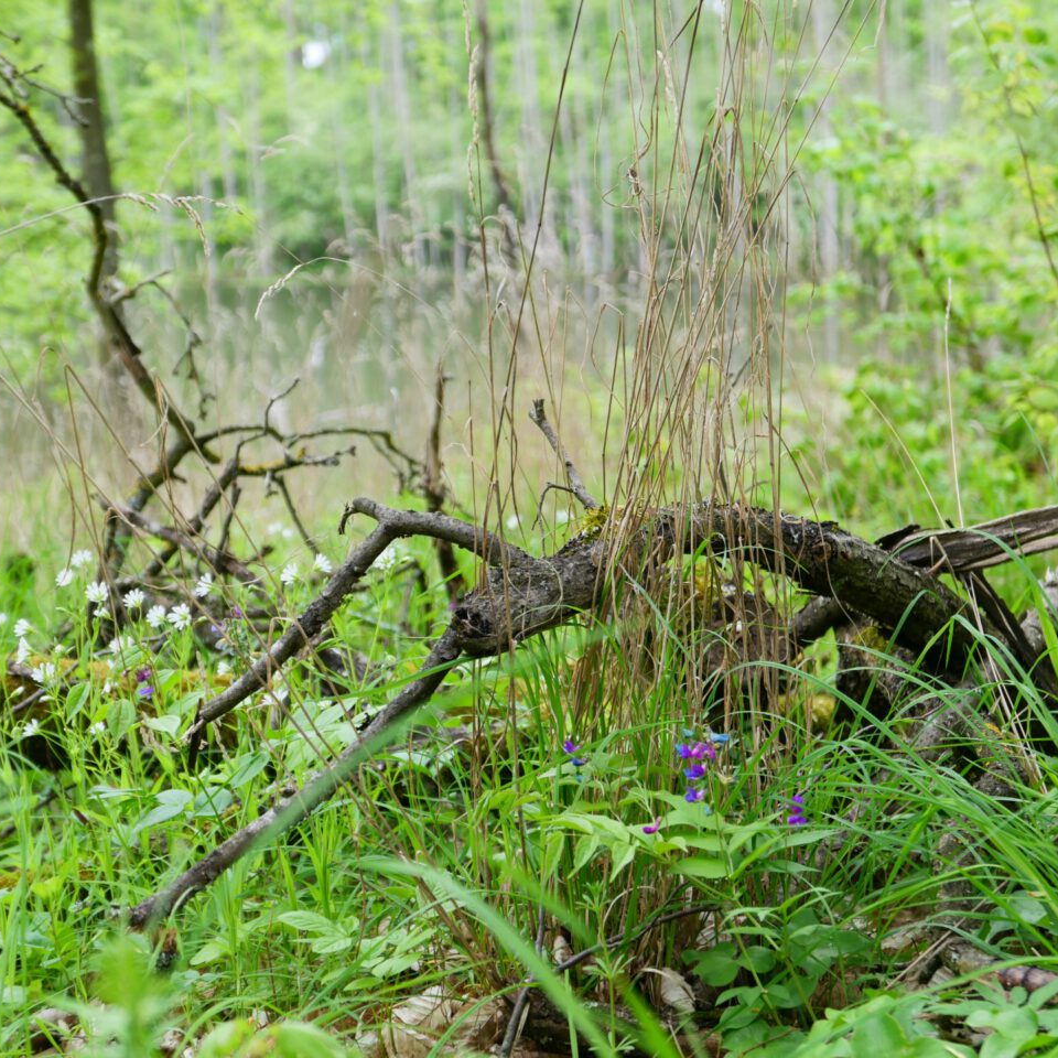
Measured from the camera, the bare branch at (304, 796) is 1.19 metres away.
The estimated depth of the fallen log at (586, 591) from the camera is 1.33 metres.
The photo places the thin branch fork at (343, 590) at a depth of 1.34 metres.
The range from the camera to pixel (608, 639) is 1.28 metres.
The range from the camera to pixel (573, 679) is 1.32 metres.
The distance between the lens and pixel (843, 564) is 1.40 metres.
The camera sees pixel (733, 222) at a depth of 1.28 metres.
